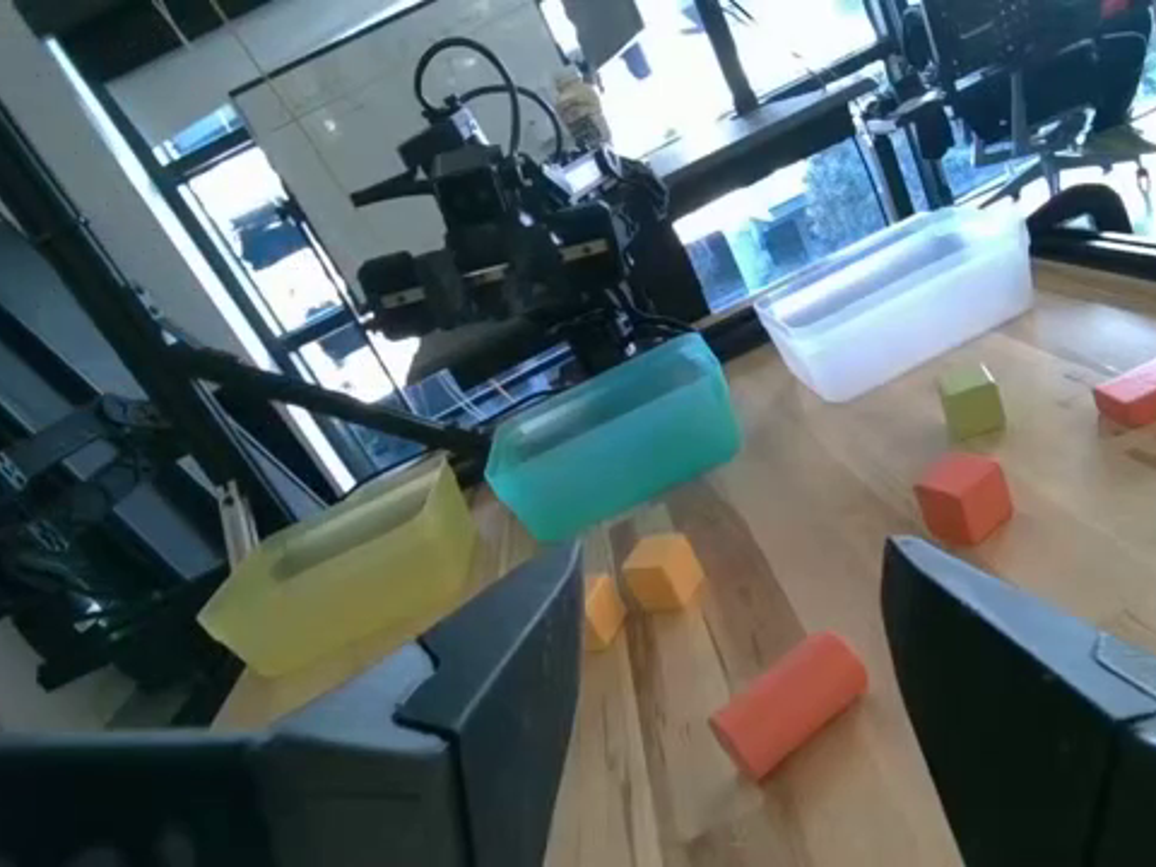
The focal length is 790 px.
Query: If only a small saucer is free to put one down on, which would fit on it less easily, the teal tray at pixel (x=622, y=437) or the orange cube at pixel (x=661, y=569)?
Result: The teal tray
Query: Going by the picture, should the orange block at pixel (x=810, y=685) be shifted left or right to make it less off-centre?
Result: Left
Query: When packing a bag, which of the orange block at pixel (x=810, y=685) or the teal tray at pixel (x=622, y=437) is the less bulky item to fit in?
Result: The orange block
